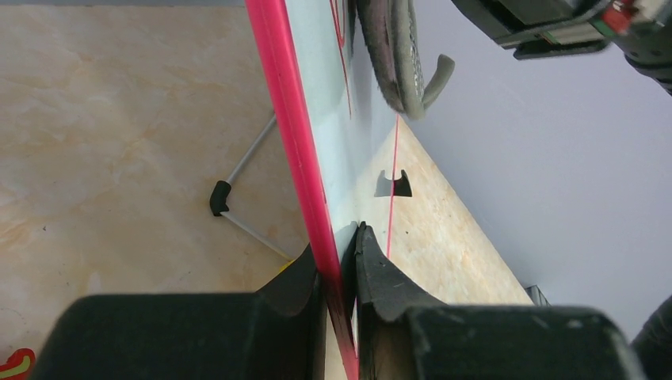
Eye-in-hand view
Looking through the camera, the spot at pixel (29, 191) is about 16.3 cm away.
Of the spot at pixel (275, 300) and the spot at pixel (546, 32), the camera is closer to the spot at pixel (275, 300).
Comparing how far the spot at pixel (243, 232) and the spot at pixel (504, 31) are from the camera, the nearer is the spot at pixel (504, 31).
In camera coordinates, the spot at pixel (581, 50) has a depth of 11.6 cm.
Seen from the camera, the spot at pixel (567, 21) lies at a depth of 10.2 cm.
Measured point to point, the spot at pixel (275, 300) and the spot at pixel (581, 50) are 12.7 cm apart.
